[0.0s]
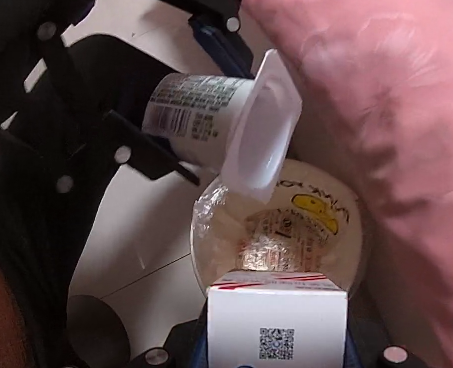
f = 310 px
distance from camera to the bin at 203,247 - 43.5cm.
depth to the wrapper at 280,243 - 65.2cm.
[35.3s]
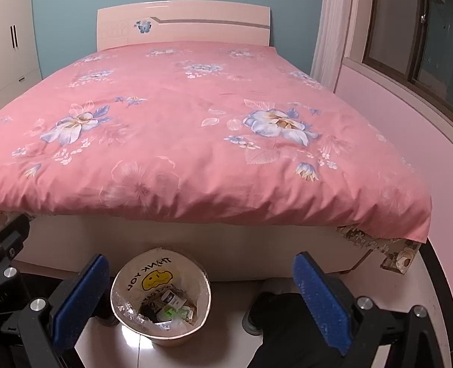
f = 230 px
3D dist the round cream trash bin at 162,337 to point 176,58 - 149.9cm.
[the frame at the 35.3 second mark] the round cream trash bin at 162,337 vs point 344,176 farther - Point 344,176.
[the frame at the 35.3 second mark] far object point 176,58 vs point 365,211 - Point 176,58.
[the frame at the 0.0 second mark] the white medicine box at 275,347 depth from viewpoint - 7.9cm.
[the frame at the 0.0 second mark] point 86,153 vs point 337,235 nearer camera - Point 86,153.
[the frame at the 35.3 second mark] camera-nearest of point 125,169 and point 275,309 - Point 125,169.
